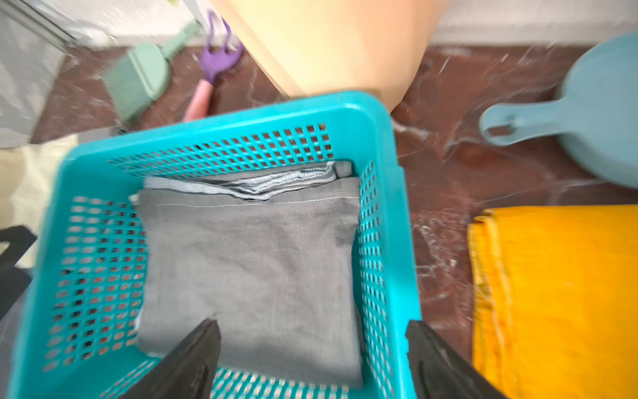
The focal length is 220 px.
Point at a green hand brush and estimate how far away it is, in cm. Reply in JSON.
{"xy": [138, 78], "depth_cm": 39.7}
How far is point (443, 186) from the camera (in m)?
0.244
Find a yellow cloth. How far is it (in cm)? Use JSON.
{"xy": [555, 258], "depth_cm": 19.5}
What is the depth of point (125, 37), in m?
0.454
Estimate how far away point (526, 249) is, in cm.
19.9
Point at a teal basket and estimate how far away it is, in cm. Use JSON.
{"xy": [78, 356], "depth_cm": 23.6}
